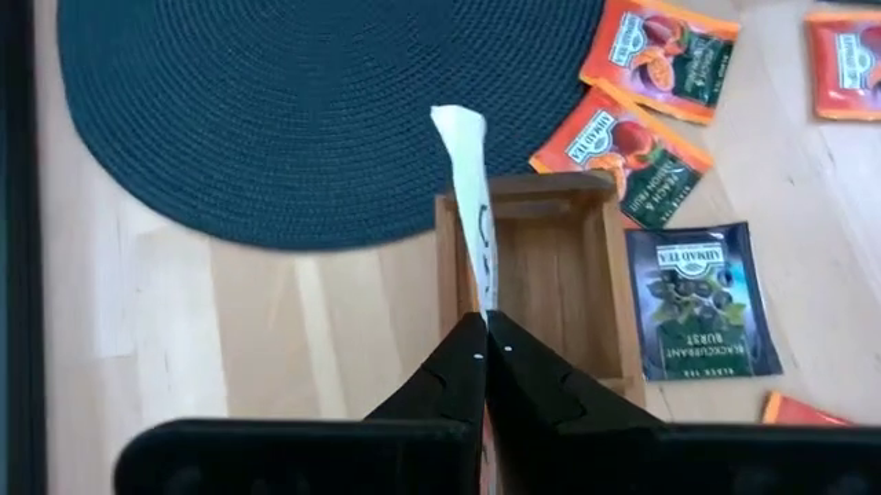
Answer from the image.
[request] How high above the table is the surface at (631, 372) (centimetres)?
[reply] 4.9
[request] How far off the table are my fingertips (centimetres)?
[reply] 12.3
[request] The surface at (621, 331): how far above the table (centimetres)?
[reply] 4.8
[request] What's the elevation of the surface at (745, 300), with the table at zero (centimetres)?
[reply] 0.0
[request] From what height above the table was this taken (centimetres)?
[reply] 23.4
